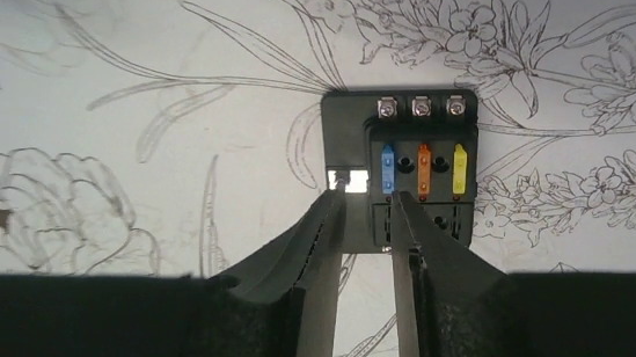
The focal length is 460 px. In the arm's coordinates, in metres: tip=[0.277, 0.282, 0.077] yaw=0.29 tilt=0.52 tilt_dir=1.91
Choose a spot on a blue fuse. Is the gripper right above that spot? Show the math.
Blue fuse: at (387, 154)
Where the gripper would land: (365, 145)
Offset right in the picture ≈ 0.009 m
Offset up in the picture ≈ 0.000 m
Picture right, in the arm's axes = (cos(yaw), sin(yaw)) = (cos(0.29), sin(0.29)) = (0.958, 0.286)
Picture up, in the arm's axes = (-sin(yaw), cos(yaw)) = (-0.286, 0.958)
Move = offset right · picture right + offset up · picture up = 0.009 · (0.958, 0.286) + 0.000 · (-0.286, 0.958) = (0.009, 0.003) m
Target = tip + move = (0.277, 0.282) + (0.009, 0.003) = (0.286, 0.285) m
Length of the move = √(0.009² + 0.003²) = 0.009 m
Lined up (within 0.02 m)? 0.009 < 0.02, so yes
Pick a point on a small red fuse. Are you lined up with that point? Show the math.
Small red fuse: at (423, 154)
Where the gripper would land: (365, 145)
Offset right in the picture ≈ 0.024 m
Offset up in the picture ≈ 0.000 m
Picture right, in the arm's axes = (cos(yaw), sin(yaw)) = (cos(0.29), sin(0.29)) = (0.958, 0.286)
Picture up, in the arm's axes = (-sin(yaw), cos(yaw)) = (-0.286, 0.958)
Move = offset right · picture right + offset up · picture up = 0.024 · (0.958, 0.286) + 0.000 · (-0.286, 0.958) = (0.023, 0.007) m
Target = tip + move = (0.277, 0.282) + (0.023, 0.007) = (0.300, 0.289) m
Length of the move = √(0.023² + 0.007²) = 0.024 m
Lined up (within 0.02 m)? 0.024 ≥ 0.02, so no
